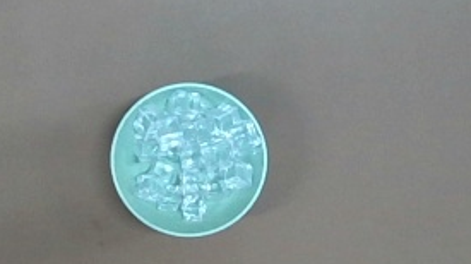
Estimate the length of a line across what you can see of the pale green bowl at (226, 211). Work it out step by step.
Actual span: about 13.7 cm
Edge pixels: (134, 215), (244, 104)
Span in pixels = sqrt((244 - 134)^2 + (215 - 104)^2) = 156 px
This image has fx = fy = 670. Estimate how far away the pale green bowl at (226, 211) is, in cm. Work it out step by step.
Depth = focal length * actual span / span in pixels = 670 * 13.7 / 156 = 58.8 cm
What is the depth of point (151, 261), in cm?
63.4
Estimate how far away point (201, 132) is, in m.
0.585
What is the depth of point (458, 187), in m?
0.618
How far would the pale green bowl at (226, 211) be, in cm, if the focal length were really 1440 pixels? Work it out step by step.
Depth = focal length * actual span / span in pixels = 1440 * 13.7 / 156 = 126.5 cm
